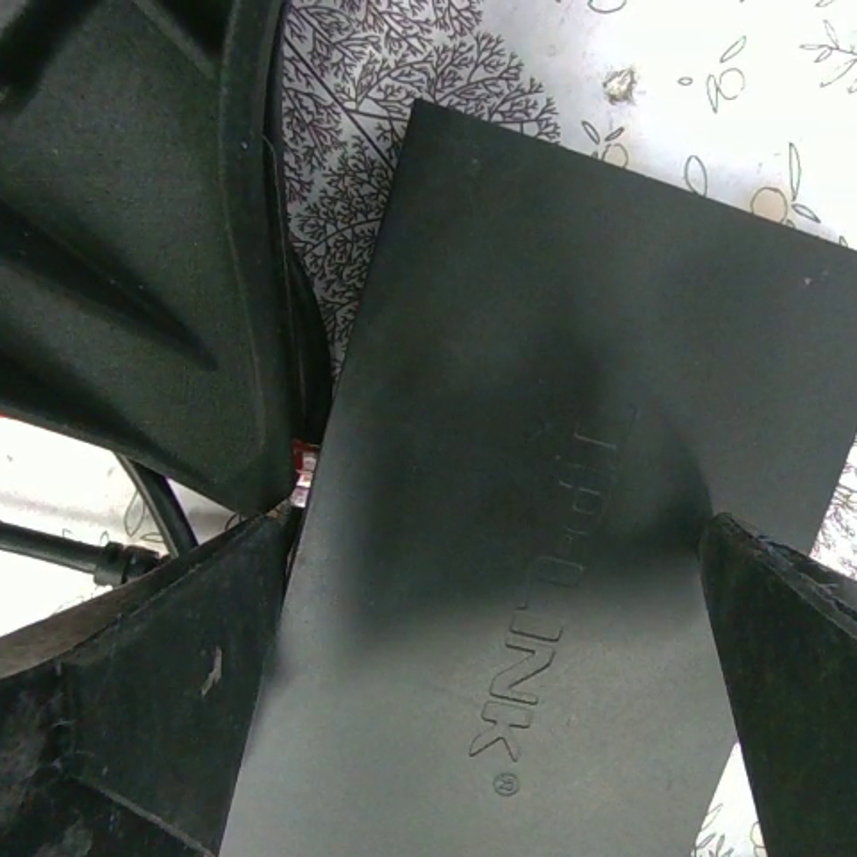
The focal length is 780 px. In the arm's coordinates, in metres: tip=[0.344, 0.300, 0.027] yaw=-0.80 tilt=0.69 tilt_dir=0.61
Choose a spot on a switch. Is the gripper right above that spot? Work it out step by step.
Switch: at (572, 482)
Going straight down, the gripper lands at: (492, 532)
Error right in the image ≈ 0.015 m
Error up in the image ≈ 0.009 m
Image right, in the arm's axes = (cos(yaw), sin(yaw)) = (cos(-0.80), sin(-0.80)) = (0.697, -0.717)
Image up, in the arm's axes = (-sin(yaw), cos(yaw)) = (0.717, 0.697)
Move = error right * image right + error up * image up = 0.015 * (0.697, -0.717) + 0.009 * (0.717, 0.697) = (0.017, -0.004) m
Target = tip + move = (0.344, 0.300) + (0.017, -0.004) = (0.361, 0.296) m
Distance to move = sqrt(0.017^2 + (-0.004)^2) = 0.017 m
Lined up (within 0.02 m)? 0.017 < 0.02, so yes
